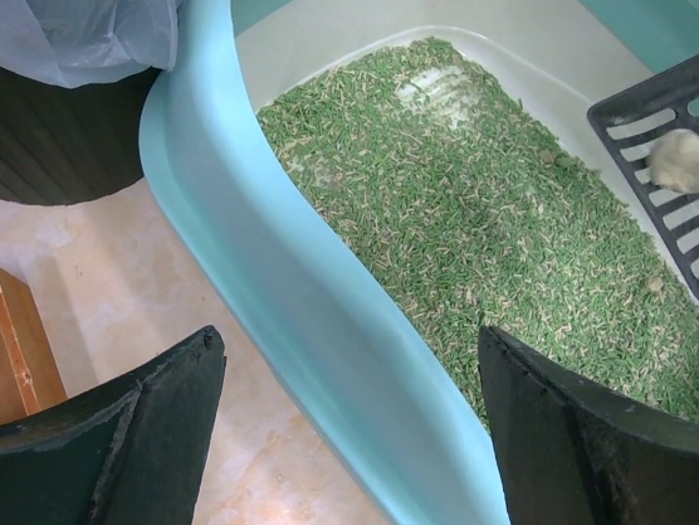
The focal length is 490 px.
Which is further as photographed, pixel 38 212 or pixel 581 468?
pixel 38 212

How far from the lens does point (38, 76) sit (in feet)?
0.517

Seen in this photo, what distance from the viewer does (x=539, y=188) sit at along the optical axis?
37.8cm

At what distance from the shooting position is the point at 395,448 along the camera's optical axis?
20.9 centimetres

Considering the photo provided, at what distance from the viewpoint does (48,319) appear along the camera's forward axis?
11.90 inches

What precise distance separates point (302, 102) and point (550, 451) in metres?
0.323

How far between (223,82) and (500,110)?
29.7cm

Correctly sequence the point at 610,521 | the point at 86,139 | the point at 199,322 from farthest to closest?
the point at 199,322, the point at 86,139, the point at 610,521

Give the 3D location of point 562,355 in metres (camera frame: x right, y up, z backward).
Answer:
(0.153, -0.067, -0.349)

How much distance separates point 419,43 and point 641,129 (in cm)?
24.5

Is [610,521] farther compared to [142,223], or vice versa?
[142,223]

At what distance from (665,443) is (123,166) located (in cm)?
31.8

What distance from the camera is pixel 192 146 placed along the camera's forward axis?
0.209 meters

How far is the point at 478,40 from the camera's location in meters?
0.418

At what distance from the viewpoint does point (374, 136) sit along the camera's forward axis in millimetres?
381

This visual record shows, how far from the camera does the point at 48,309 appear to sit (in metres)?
0.304

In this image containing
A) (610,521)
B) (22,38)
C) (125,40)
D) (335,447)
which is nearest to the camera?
(610,521)

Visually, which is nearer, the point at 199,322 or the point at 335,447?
the point at 335,447

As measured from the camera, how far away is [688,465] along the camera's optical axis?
0.055 m

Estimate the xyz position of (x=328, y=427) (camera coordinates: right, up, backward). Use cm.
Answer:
(-1.0, -7.6, -22.5)

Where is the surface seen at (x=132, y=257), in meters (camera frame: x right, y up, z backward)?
(-0.144, 0.003, -0.324)

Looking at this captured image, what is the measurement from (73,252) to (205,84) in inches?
7.66

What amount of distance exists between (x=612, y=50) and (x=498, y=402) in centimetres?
32.8
